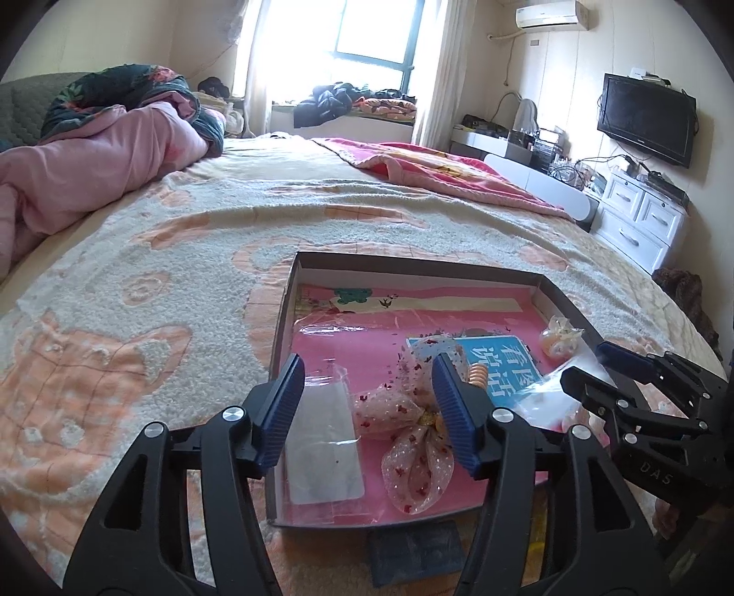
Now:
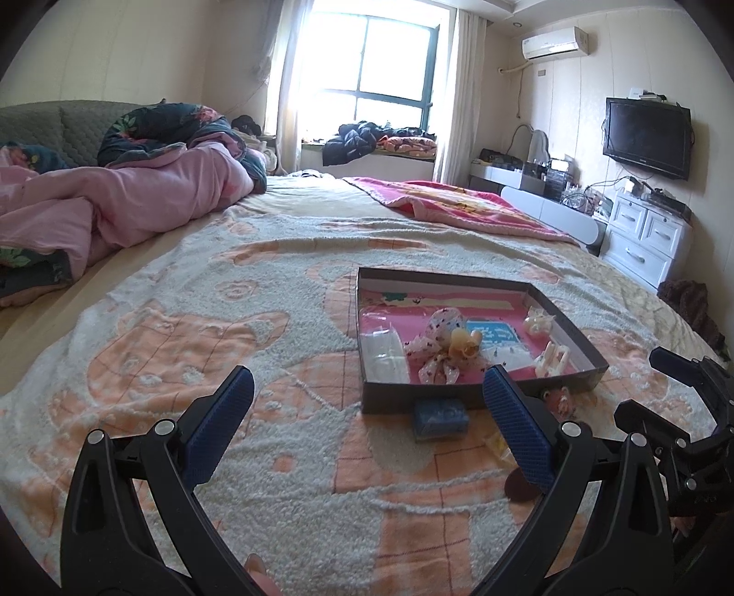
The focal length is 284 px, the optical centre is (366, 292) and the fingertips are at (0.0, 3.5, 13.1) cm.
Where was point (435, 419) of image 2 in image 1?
[407, 575]
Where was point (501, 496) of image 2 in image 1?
out of view
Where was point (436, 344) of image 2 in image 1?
[413, 406]
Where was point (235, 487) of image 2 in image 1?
out of view
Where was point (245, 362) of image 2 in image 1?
[127, 416]
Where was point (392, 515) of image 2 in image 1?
out of view
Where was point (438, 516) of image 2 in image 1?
out of view
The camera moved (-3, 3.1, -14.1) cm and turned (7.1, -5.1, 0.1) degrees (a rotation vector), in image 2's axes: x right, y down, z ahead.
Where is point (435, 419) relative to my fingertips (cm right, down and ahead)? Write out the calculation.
In image 1: (407, 575)
Lens distortion: too large to triangulate
Estimated depth ≈ 19.8 cm
Right of the camera ≈ 5.4 cm
Down from the camera ≈ 9.8 cm
From the fingertips = (right, down, depth) - fingertips = (5.4, 9.8, 19.8) - (0.0, 3.5, 13.1) = (5.4, 6.3, 6.7) cm
Would closing now pinch that exact spot? no
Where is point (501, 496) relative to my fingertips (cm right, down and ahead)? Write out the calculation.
In image 1: out of view, so can't triangulate
Estimated depth ≈ 15.0 cm
Right of the camera ≈ 9.9 cm
Down from the camera ≈ 15.0 cm
From the fingertips = (right, down, depth) - fingertips = (9.9, 15.0, 15.0) - (0.0, 3.5, 13.1) = (9.9, 11.5, 1.9) cm
Would closing now pinch that exact spot? no
